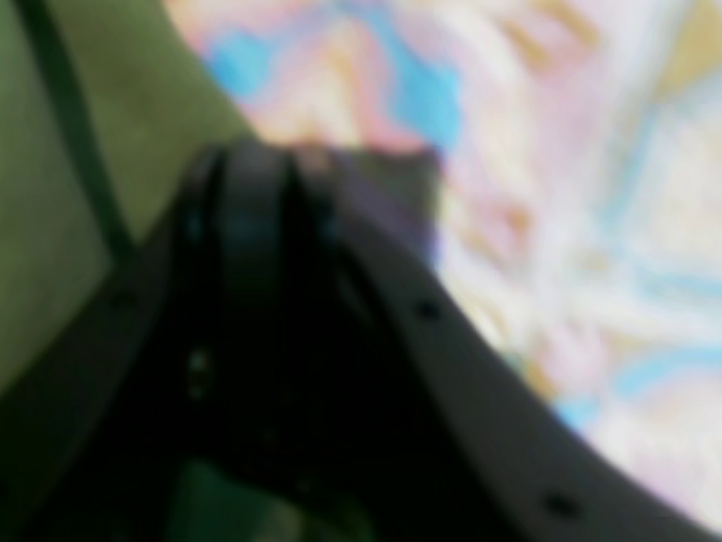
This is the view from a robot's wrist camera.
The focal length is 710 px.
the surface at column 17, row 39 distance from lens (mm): 104
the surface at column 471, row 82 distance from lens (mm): 118
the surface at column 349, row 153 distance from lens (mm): 119
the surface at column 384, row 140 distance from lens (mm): 119
